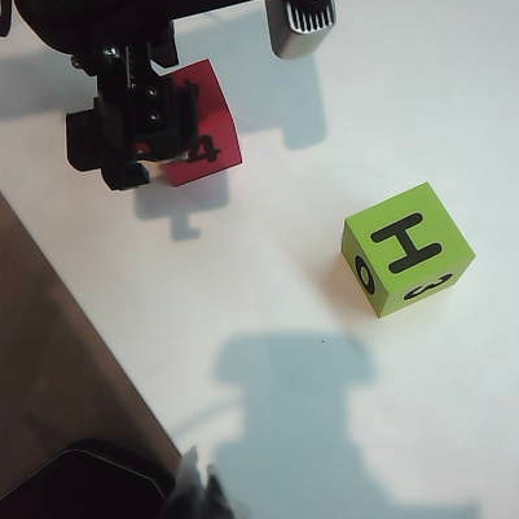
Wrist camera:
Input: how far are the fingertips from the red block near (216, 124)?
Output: Approximately 28.8 centimeters.
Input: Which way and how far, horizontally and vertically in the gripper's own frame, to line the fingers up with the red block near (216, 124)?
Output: Left by 2.2 centimeters and down by 3.5 centimeters.
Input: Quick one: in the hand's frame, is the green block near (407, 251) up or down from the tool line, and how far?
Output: Down by 8.0 centimeters.
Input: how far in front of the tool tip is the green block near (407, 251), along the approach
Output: Approximately 21.2 centimeters.
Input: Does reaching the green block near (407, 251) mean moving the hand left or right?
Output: Right.
